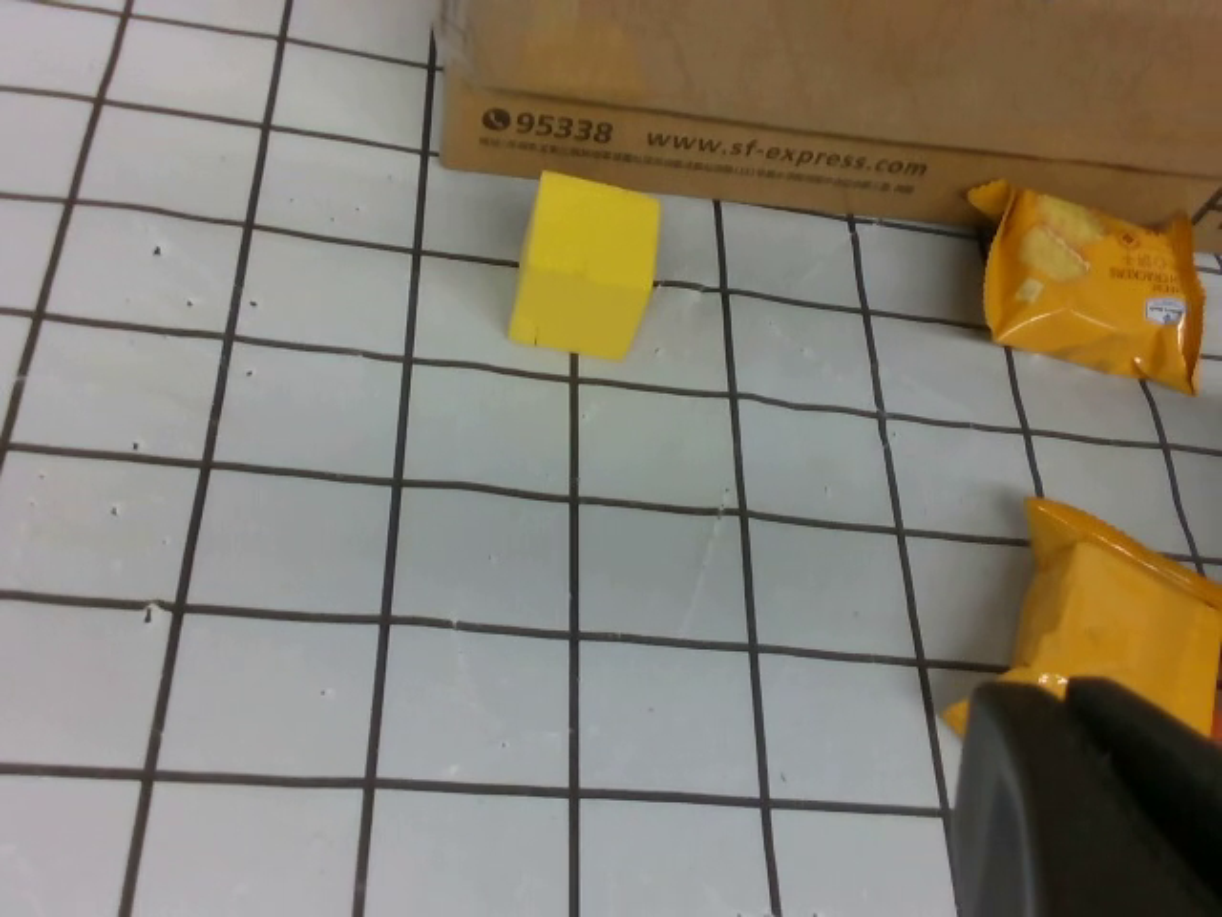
Q: To pick up the yellow cube, how wide is it across?
A: 36mm
